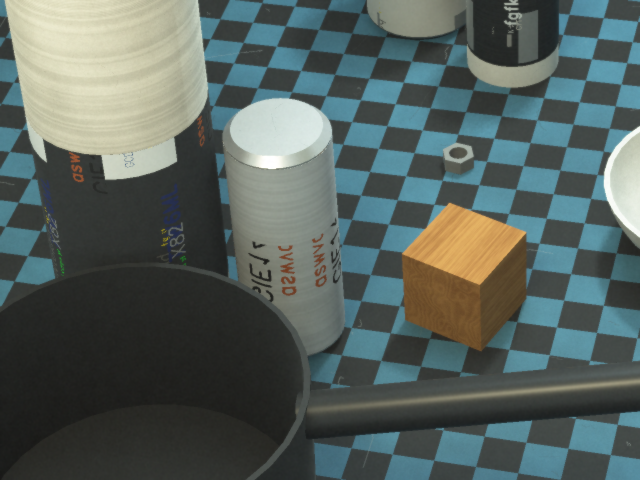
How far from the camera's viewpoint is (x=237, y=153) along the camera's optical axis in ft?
3.624

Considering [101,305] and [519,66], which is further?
[519,66]

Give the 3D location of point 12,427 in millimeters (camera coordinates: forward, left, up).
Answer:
(1125, 150, -91)

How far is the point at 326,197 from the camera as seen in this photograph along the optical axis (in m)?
1.125

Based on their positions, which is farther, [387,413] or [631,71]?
[631,71]

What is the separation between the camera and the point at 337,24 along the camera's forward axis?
1.401 meters

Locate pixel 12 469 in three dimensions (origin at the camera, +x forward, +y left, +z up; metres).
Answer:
(1.134, 0.151, -0.113)

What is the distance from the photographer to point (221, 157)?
1.312 meters

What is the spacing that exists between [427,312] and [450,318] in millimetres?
14

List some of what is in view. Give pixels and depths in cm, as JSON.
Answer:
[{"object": "can", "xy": [287, 214], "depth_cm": 111.7}, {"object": "cube", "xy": [465, 276], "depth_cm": 115.7}]

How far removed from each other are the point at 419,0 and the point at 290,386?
13.79 inches

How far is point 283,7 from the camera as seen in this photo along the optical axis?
141.8cm

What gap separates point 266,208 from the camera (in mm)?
1115

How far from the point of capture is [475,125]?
132.0 cm

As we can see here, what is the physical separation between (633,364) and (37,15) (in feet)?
0.999

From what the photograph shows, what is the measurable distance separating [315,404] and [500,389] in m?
0.084

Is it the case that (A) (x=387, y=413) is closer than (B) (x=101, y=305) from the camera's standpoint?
Yes

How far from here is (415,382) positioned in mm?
1023
